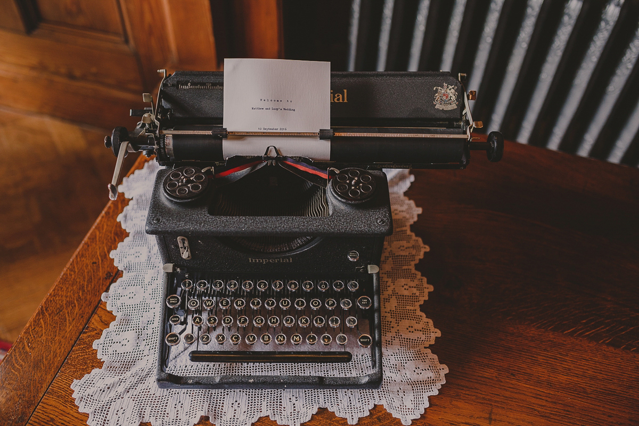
Range to the typewriter keyboard at (270, 316), in cm? Return JSON. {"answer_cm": 83.2}
The space bar at (269, 355) — depth, in cm? Return JSON. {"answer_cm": 80.6}
Could you estimate how far the vintage typewriter at (284, 227) is from the camera, in cm? Return JSON. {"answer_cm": 76.3}
Need the farther of point (309, 255) and point (594, 219) from the camera. Return JSON. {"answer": "point (594, 219)"}
Estimate the camera's range to the sheet of white paper at (277, 106). In cm, please. Return JSON. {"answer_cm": 80.8}
How much distance separates the camera from point (244, 260), in cm? Return JSON. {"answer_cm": 81.4}
From the camera, how far is point (145, 169), in cm? Return JSON. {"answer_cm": 107.0}
What is the direct line distance between the sheet of white paper at (277, 106) and point (145, 169), in cm? Return JSON. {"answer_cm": 35.8}
